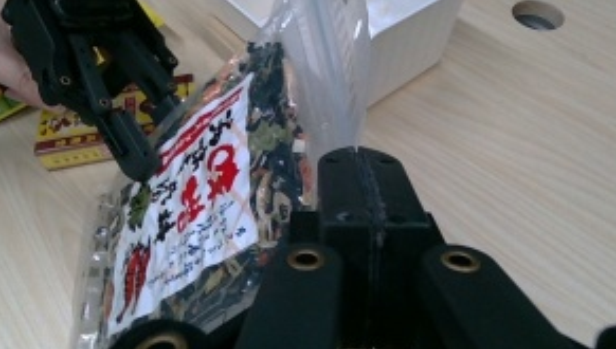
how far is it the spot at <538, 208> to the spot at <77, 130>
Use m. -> 0.338
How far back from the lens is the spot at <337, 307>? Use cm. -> 6.1
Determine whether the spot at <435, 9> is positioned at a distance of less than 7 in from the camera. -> No
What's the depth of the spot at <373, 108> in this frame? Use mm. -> 377
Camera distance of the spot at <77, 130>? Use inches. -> 13.5
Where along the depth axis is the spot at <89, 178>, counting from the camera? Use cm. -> 34.9
